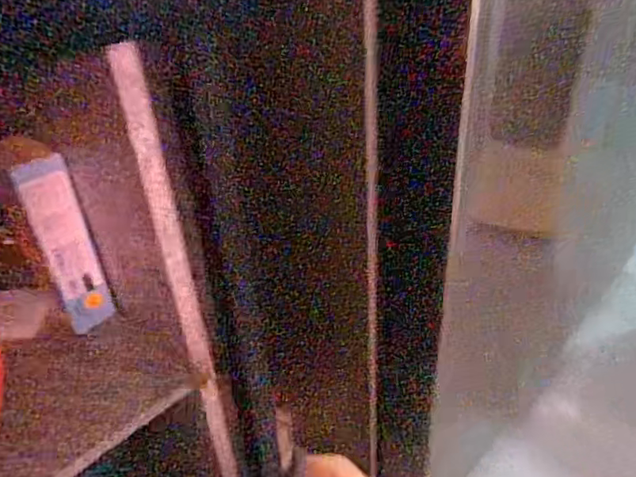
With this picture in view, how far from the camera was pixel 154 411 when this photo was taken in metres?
0.530

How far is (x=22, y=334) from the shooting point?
0.596 meters

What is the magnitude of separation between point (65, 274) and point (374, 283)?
0.311 m

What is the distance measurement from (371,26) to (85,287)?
15.15 inches

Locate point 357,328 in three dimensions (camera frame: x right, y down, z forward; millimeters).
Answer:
(46, 103, 626)

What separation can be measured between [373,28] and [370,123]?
78 millimetres

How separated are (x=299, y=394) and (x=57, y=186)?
1.094 ft

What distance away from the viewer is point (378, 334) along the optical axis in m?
0.627

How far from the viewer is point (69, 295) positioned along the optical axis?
57.6 cm

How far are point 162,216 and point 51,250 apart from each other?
0.172 m

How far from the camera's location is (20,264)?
591 mm

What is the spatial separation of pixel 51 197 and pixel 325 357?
1.067 ft

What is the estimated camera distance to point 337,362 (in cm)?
63.4

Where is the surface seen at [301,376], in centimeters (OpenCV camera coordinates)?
(-1.8, 16.0, 63.8)

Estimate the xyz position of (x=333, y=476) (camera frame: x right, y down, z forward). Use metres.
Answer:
(0.009, 0.126, 0.291)

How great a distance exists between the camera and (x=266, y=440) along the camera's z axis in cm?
63.1

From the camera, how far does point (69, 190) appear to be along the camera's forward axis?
0.545 metres

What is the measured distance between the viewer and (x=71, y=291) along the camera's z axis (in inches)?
22.67

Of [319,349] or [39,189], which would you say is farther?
[319,349]
